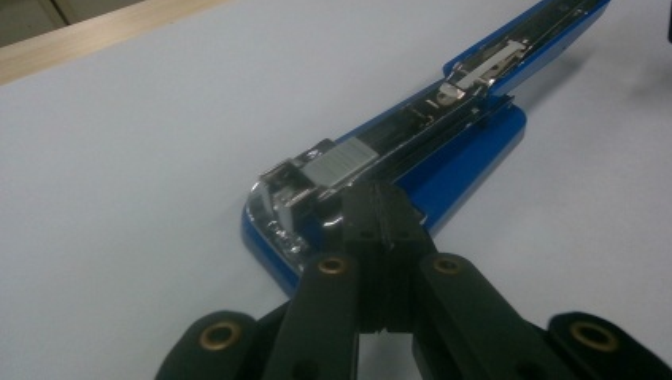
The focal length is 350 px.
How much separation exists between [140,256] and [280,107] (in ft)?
0.314

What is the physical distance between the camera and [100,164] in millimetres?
156

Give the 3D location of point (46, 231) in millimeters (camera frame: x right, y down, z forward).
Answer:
(-114, 16, 135)

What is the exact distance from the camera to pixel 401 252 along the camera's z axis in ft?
0.250

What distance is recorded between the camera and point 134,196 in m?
0.145

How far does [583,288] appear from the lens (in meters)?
0.119

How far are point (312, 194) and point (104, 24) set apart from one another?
290mm

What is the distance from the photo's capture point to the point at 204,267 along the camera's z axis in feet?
0.410

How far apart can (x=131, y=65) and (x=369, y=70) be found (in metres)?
0.141

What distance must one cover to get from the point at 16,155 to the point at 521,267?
0.223m

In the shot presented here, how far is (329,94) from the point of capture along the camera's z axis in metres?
0.186

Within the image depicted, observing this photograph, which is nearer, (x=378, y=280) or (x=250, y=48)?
(x=378, y=280)

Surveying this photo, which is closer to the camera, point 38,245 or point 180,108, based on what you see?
point 38,245

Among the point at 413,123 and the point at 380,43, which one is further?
the point at 380,43

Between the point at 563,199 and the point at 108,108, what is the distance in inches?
8.74

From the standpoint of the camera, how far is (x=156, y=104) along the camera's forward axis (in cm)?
18.2

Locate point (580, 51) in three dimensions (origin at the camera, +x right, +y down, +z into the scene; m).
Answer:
(0.150, -0.085, 0.209)

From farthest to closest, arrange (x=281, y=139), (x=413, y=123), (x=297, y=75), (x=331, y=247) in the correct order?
(x=297, y=75)
(x=281, y=139)
(x=413, y=123)
(x=331, y=247)

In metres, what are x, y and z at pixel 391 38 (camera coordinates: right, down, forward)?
(0.036, -0.096, 0.219)

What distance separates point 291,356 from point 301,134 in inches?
5.05

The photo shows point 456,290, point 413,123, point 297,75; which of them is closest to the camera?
point 456,290

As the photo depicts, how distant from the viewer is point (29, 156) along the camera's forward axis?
0.160 meters

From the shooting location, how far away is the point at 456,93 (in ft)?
0.447
